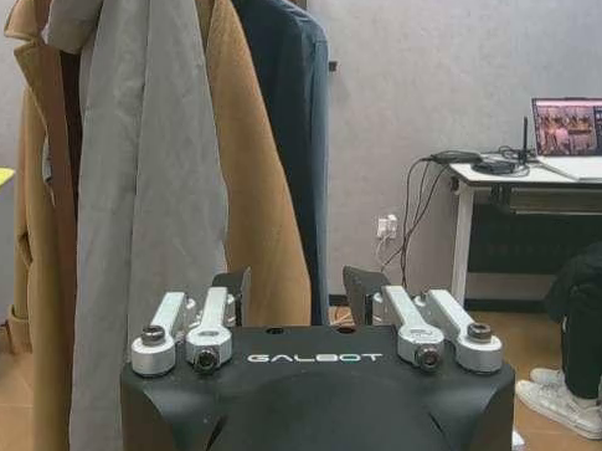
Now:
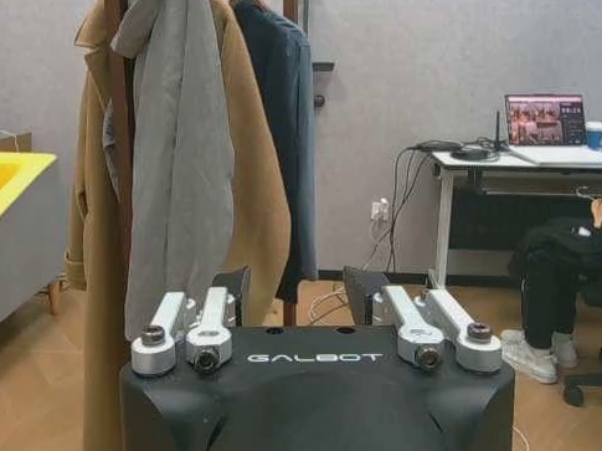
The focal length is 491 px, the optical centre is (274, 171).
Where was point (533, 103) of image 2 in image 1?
[564, 108]
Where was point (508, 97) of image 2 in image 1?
[535, 101]
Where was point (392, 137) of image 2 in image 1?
[402, 145]
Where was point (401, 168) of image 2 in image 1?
[414, 182]
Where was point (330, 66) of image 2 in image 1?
[332, 66]
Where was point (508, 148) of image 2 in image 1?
[536, 159]
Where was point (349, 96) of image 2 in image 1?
[353, 99]
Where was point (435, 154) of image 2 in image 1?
[453, 167]
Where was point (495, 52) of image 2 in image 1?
[518, 50]
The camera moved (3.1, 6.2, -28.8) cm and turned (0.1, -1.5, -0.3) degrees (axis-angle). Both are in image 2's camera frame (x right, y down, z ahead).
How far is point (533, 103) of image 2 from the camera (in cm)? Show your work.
Same point in image 1: (564, 108)
Lens distortion: small
Without the rotation = (564, 108) rotated by (-0.1, 1.5, 0.3) degrees = (582, 109)
Parallax in x = 582 - 533 = 49 px
Pixels from centre = 582 - 274 = 308 px
Depth = (focal length · move right - pixels from centre · move ahead) / parallax = (491 · 3.1 - 308 · (-28.8)) / 49 = (1522.1 - (-8870.4)) / 49 = 10392.5 / 49 = 212.1 cm
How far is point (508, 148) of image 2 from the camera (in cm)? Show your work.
Same point in image 1: (536, 159)
Lens distortion: small
Without the rotation = (536, 159) rotated by (-0.1, 1.5, 0.3) degrees = (553, 161)
Parallax in x = 553 - 508 = 45 px
Pixels from centre = 553 - 274 = 279 px
Depth = (focal length · move right - pixels from centre · move ahead) / parallax = (491 · 3.1 - 279 · (-28.8)) / 45 = (1522.1 - (-8035.2)) / 45 = 9557.3 / 45 = 212.4 cm
